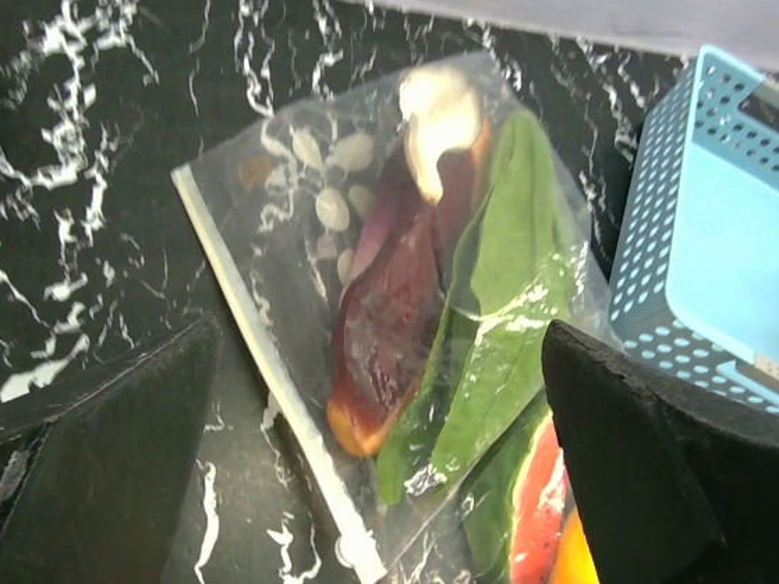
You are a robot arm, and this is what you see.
After a vertical cut through the gripper's center, which piece, left or right, should I keep to hold on to the watermelon slice at (516, 488)?
Options: left | right
Answer: right
Which direction, left or right, would the watermelon slice at (516, 488) travel in this view if relocated farther from the gripper on the same side?
Options: right | left
Answer: right
